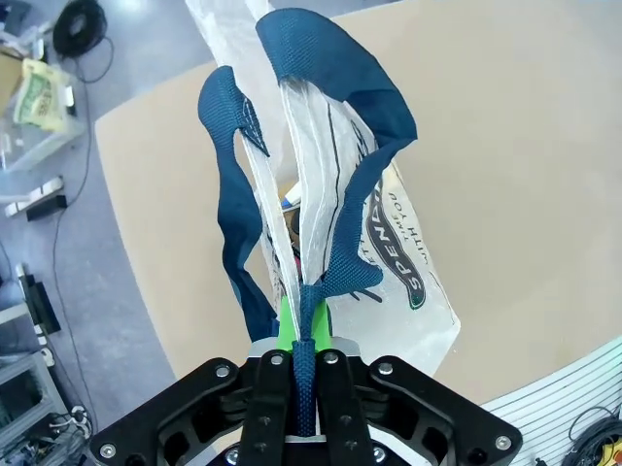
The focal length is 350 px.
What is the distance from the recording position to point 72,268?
1.62 meters

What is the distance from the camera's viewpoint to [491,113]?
41.8 centimetres

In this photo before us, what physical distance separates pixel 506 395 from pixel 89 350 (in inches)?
79.76

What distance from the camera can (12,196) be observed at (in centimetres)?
144.9

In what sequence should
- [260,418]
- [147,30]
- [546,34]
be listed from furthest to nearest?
1. [147,30]
2. [546,34]
3. [260,418]

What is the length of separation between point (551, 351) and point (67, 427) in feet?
8.97

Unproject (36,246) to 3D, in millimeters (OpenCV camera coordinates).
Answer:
(-1533, 32, 1621)

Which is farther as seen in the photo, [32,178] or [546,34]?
[32,178]

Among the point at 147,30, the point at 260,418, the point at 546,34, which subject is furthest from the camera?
the point at 147,30

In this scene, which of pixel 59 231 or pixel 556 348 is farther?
pixel 59 231

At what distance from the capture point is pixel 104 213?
5.050 ft

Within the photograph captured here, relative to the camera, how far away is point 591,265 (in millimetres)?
424

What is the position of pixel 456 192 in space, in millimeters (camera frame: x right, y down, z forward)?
(201, -63, 430)

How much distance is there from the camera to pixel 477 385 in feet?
1.47

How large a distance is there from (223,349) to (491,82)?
532 mm

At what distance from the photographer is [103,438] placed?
0.07 m

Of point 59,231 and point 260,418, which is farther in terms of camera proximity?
point 59,231

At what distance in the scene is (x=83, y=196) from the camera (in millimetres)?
1537

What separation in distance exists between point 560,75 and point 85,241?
194.7 cm

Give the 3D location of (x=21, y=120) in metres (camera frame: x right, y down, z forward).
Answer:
(-1.192, -0.507, 1.090)

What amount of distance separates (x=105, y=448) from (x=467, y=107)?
0.50 m

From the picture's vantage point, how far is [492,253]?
43.3 centimetres

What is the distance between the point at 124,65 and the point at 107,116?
3.983ft
